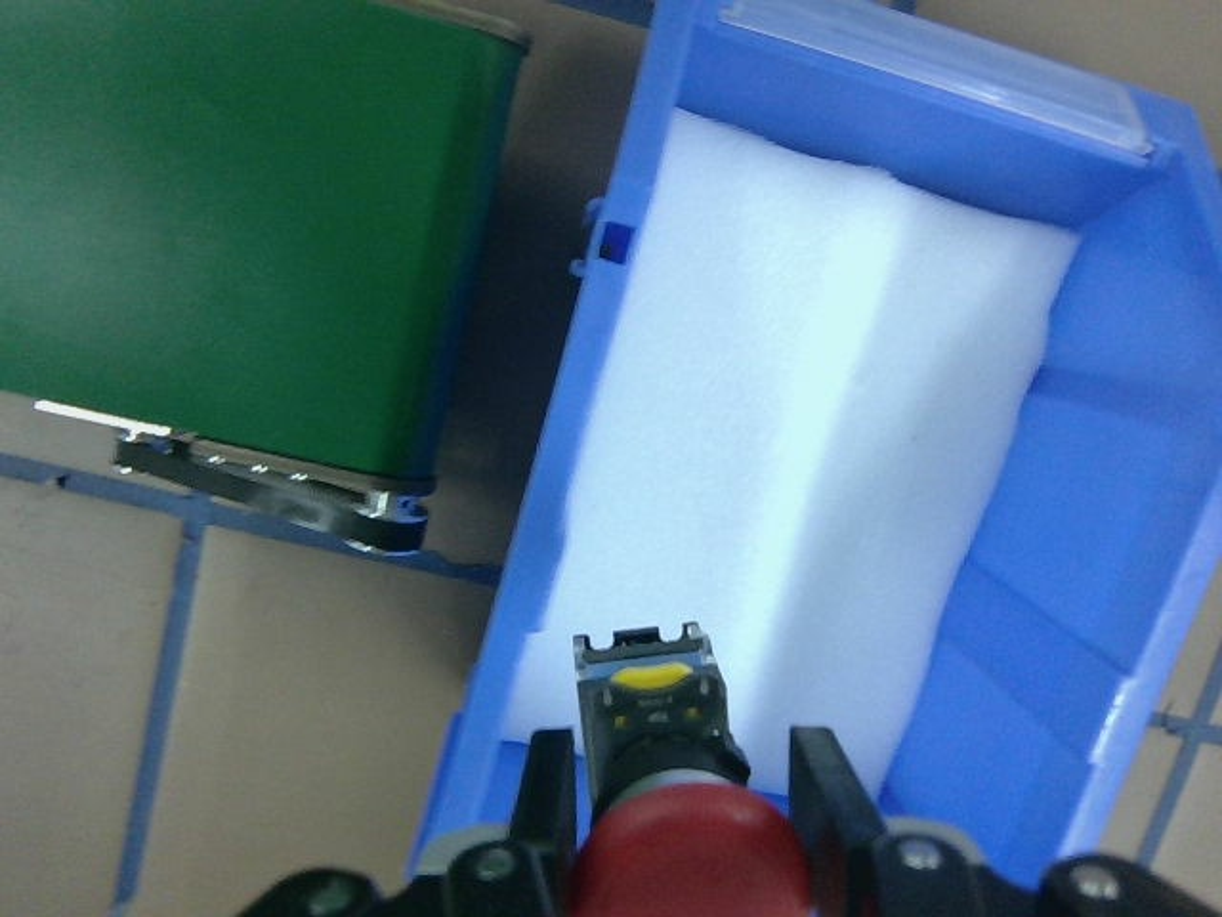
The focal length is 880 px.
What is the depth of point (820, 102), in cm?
30.8
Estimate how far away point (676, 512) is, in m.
0.35
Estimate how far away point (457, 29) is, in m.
0.28
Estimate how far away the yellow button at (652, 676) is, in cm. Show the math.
Actual size ≈ 1.5 cm
Endpoints: (615, 681), (691, 672)
Size in pixels = √((691 − 615)² + (681 − 672)²) = 77 px
Depth = focal length × actual size / size in pixels = 880 × 1.5 / 77 = 17.1 cm
